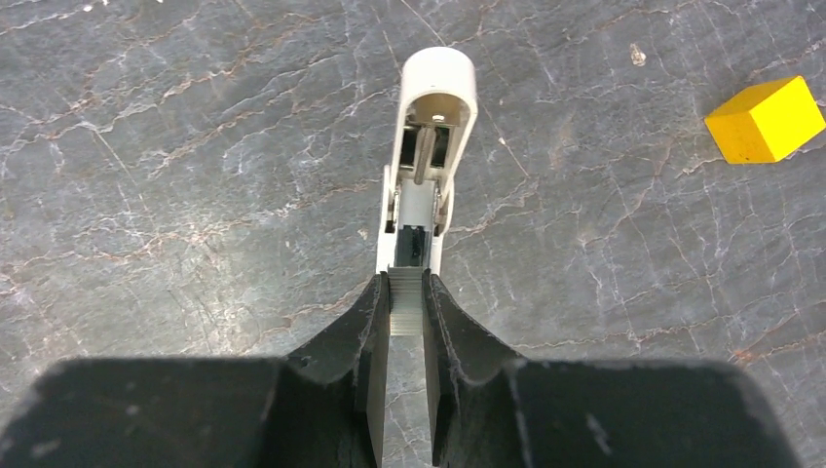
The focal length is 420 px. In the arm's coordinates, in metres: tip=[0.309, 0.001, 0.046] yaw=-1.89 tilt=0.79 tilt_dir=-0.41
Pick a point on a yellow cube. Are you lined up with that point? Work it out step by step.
Yellow cube: at (761, 126)
Spot straight below the gripper: (406, 282)
Offset right in the picture ≈ 0.145 m
Offset up in the picture ≈ 0.058 m
Picture right, in the arm's axes = (cos(yaw), sin(yaw)) = (cos(-1.89), sin(-1.89)) = (-0.314, -0.949)
Picture up, in the arm's axes = (-sin(yaw), cos(yaw)) = (0.949, -0.314)
Move = offset right × picture right + offset up × picture up = 0.145 × (-0.314, -0.949) + 0.058 × (0.949, -0.314) = (0.010, -0.156) m
Goal = tip + move = (0.309, 0.001) + (0.010, -0.156) = (0.319, -0.155) m
Distance to move = √(0.010² + (-0.156)²) = 0.156 m
Lined up (within 0.02 m)? 0.156 ≥ 0.02, so no
